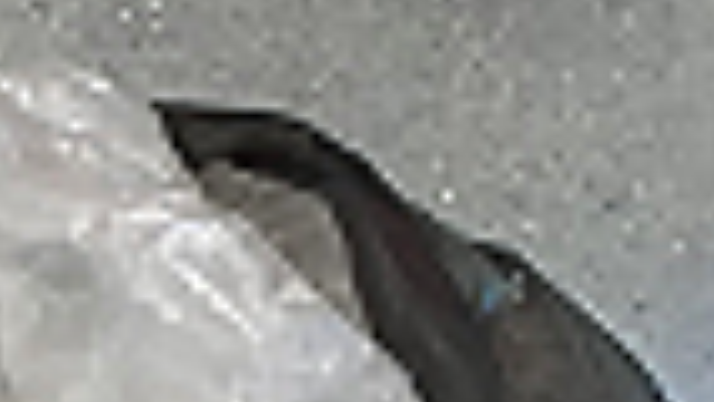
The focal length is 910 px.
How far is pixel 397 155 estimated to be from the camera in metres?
0.463

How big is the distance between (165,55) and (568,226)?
27.0 cm

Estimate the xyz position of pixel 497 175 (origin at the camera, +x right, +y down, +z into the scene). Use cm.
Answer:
(7.5, -1.3, 51.2)

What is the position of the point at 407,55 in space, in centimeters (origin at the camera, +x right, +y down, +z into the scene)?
(2.4, -7.2, 47.6)

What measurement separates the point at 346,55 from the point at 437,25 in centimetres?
6.6

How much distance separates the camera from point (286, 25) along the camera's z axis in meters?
0.428

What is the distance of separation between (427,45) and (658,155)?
209 mm

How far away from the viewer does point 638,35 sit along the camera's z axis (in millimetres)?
612

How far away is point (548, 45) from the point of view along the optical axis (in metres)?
0.551

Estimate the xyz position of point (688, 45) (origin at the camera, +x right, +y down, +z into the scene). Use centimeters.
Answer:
(21.6, -10.1, 65.0)

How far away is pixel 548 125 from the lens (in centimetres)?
54.4

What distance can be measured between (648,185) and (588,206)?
0.213ft

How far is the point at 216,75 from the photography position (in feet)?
1.308

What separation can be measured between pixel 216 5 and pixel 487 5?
17.6 cm

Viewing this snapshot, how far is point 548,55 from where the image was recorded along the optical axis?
55.0 cm

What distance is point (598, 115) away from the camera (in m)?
0.576

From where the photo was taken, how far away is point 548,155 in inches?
21.35
